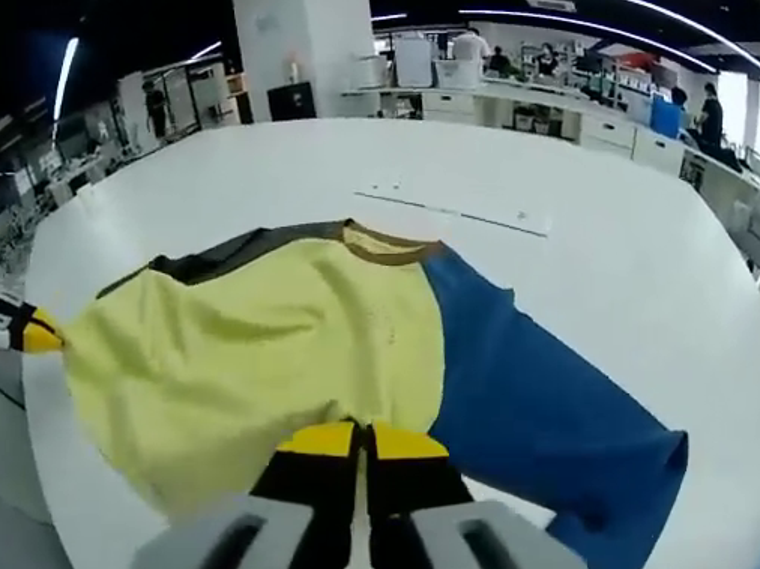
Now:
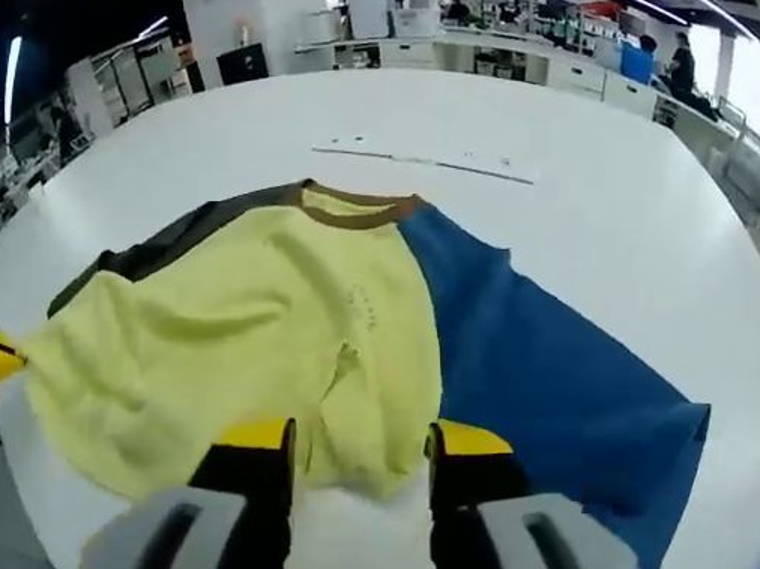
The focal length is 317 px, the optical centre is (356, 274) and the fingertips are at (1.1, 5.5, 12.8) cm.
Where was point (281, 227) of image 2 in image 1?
[323, 256]
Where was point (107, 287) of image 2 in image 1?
[159, 286]
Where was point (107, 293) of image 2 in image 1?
[158, 291]
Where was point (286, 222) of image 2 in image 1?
[327, 253]
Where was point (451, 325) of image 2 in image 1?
[457, 351]
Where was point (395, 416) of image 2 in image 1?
[400, 421]
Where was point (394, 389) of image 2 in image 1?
[402, 399]
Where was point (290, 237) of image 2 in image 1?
[330, 266]
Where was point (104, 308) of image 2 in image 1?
[154, 304]
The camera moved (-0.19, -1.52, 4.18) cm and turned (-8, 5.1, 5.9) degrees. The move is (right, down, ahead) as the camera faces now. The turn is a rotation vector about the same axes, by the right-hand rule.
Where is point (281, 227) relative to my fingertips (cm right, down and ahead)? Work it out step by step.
In image 1: (323, 256)
Lens distortion: too large to triangulate
Estimated depth ≈ 28.2 cm
Right of the camera ≈ -6.8 cm
Down from the camera ≈ -4.3 cm
Offset = (right, down, depth) - fingertips = (-6.8, -4.3, 28.2) - (1.1, 5.5, 12.8) = (-7.9, -9.8, 15.4) cm
Between the fingers? no
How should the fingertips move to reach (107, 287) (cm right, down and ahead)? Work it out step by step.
In image 1: (159, 286)
Lens distortion: too large to triangulate
Estimated depth ≈ 22.9 cm
Right of the camera ≈ -23.2 cm
Down from the camera ≈ 1.2 cm
Offset = (right, down, depth) - fingertips = (-23.2, 1.2, 22.9) - (1.1, 5.5, 12.8) = (-24.3, -4.3, 10.1) cm
Between the fingers? no
